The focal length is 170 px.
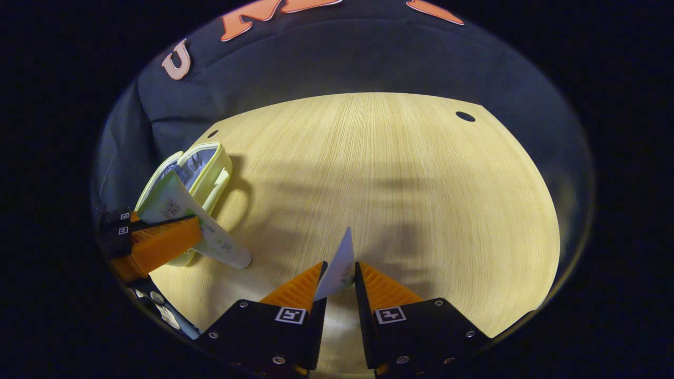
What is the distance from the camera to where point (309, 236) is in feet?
0.677

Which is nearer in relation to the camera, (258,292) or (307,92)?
(258,292)

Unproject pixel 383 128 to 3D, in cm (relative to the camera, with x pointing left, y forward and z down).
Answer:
(-9.1, 31.1, -15.1)

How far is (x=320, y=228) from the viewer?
21.0cm

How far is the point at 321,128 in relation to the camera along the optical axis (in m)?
0.352

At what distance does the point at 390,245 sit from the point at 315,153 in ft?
0.709

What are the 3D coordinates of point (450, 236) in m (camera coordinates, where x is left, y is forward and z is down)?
(-0.135, 0.166, 0.057)

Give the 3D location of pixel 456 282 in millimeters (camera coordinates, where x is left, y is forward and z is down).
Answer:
(-134, 131, 113)

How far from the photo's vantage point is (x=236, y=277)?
7.19 inches

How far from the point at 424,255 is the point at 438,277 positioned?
0.117 feet

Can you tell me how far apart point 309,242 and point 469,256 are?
0.201 m

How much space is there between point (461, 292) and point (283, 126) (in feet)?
1.694

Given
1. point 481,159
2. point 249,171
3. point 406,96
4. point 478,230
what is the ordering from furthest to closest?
point 406,96
point 249,171
point 481,159
point 478,230

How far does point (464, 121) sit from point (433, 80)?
199 mm

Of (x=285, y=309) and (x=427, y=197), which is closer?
(x=285, y=309)

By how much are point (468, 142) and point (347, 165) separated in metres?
0.252

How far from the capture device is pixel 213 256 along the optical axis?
0.430 feet

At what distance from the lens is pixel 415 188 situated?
217 mm

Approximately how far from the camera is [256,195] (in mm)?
269

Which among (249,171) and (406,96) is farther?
(406,96)

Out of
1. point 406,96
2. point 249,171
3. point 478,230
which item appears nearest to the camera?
point 478,230

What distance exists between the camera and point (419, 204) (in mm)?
201

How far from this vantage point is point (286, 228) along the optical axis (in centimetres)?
21.9
